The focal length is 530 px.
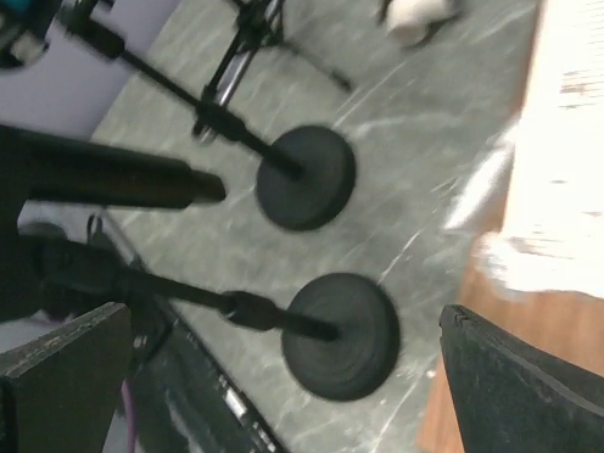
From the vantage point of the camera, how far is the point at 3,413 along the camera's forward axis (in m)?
0.09

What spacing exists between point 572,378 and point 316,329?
0.34 meters

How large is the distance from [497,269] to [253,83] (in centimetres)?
51.2

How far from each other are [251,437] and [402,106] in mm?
333

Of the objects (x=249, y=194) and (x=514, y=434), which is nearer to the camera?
(x=514, y=434)

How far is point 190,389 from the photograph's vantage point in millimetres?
526

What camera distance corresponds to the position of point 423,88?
1.590 feet

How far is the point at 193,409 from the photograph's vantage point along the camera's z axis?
20.33 inches

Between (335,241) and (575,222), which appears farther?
(335,241)

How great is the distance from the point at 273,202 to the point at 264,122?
0.11m

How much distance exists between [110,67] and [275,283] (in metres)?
0.47

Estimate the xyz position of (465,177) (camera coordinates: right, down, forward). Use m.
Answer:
(0.135, -0.040, 0.437)

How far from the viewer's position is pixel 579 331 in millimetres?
345

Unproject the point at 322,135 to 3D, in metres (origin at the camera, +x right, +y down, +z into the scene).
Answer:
(0.019, -0.087, 0.515)

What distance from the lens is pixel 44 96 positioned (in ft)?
2.44

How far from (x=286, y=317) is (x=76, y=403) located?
0.27m

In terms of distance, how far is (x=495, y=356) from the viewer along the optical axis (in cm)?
10.4

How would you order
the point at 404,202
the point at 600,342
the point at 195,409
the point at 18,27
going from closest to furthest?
the point at 18,27 < the point at 600,342 < the point at 404,202 < the point at 195,409

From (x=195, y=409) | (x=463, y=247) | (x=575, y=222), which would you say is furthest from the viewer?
(x=195, y=409)

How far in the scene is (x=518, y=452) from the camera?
0.303 feet

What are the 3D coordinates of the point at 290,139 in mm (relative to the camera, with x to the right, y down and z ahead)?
(-12, -87, 535)

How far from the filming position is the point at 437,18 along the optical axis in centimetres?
48.4

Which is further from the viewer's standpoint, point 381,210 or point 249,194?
point 249,194
